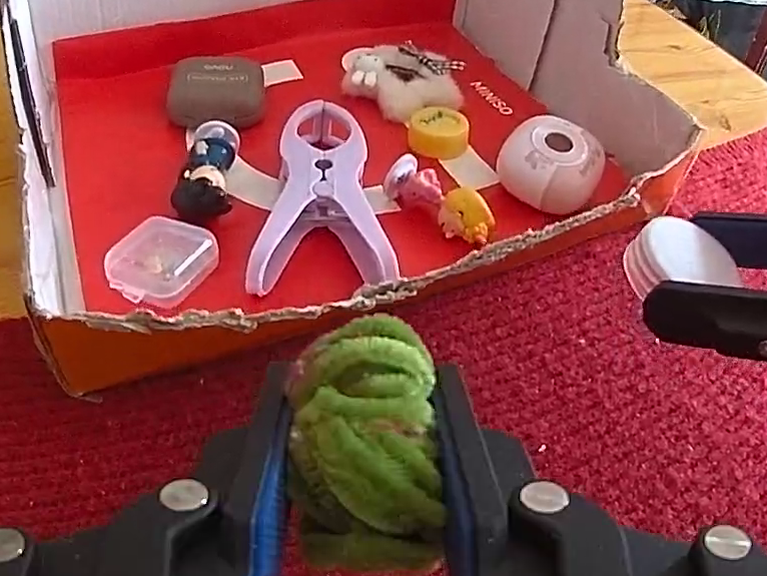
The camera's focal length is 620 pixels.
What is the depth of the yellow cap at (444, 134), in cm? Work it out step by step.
Real size ≈ 2.9 cm
Endpoints: (408, 134), (469, 134)
Size in pixels = 469 − 408 = 61 px
Depth = focal length × real size / size in pixels = 620 × 2.9 / 61 = 29.5 cm
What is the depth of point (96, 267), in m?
0.22
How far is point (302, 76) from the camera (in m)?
0.34
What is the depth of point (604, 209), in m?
0.20
